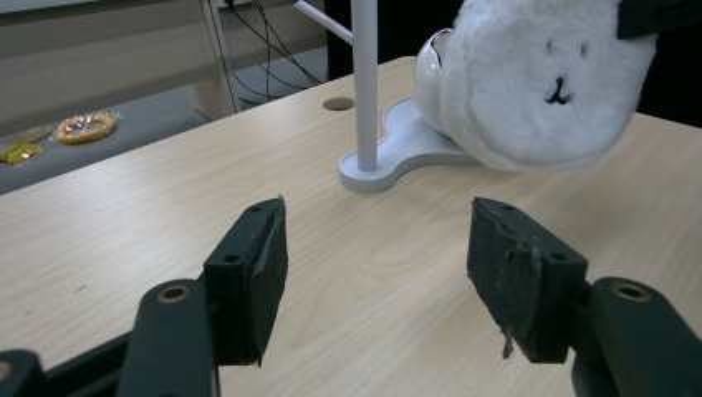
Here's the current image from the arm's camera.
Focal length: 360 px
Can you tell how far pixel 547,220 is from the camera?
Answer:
30.8 cm
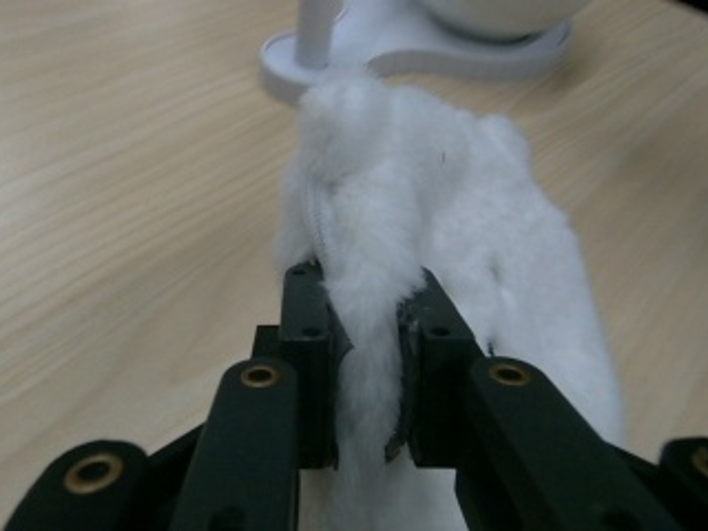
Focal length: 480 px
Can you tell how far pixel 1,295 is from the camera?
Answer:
16.6 cm
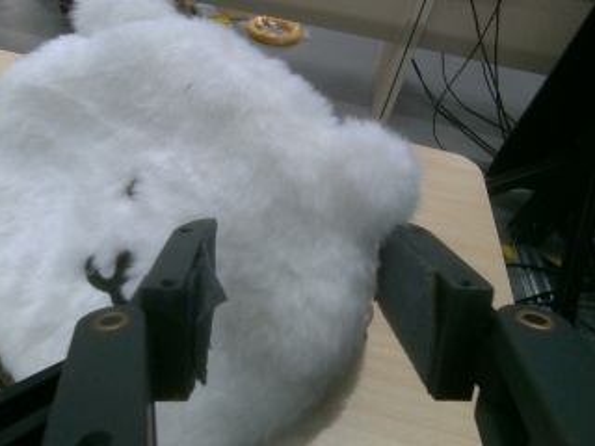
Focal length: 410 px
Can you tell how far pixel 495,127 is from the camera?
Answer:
171.3 cm
